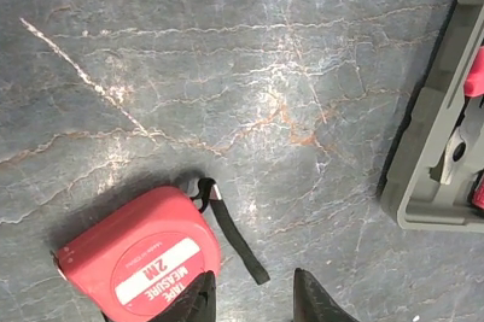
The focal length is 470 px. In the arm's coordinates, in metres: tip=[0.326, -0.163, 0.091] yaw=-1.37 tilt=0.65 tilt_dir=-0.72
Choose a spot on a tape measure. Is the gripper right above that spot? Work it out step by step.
Tape measure: pixel (140, 256)
Where the gripper would land: (174, 206)
Gap right in the picture ≈ -0.017 m
Gap up in the picture ≈ -0.018 m
Picture right, in the arm's axes = (cos(yaw), sin(yaw)) = (cos(-1.37), sin(-1.37)) = (0.199, -0.980)
Picture up, in the arm's axes = (-sin(yaw), cos(yaw)) = (0.980, 0.199)
Move = gap right × picture right + gap up × picture up = -0.017 × (0.199, -0.980) + (-0.018) × (0.980, 0.199) = (-0.021, 0.013) m
Target = tip + move = (0.326, -0.163) + (-0.021, 0.013) = (0.305, -0.150) m
Length of the move = √((-0.021)² + 0.013²) = 0.025 m
Lined up (within 0.02 m)? 0.025 ≥ 0.02, so no
